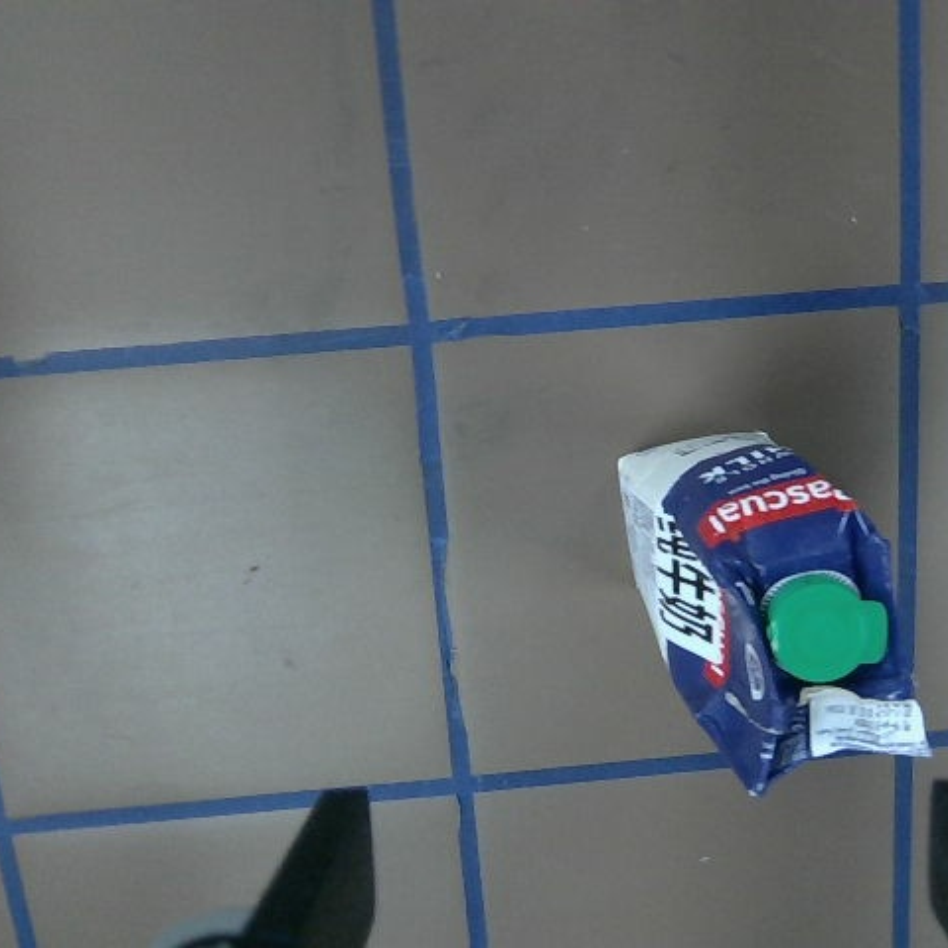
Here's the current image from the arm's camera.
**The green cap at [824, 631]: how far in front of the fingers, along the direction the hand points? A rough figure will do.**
Looks like 11 cm.

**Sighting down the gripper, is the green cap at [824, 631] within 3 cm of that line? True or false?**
false

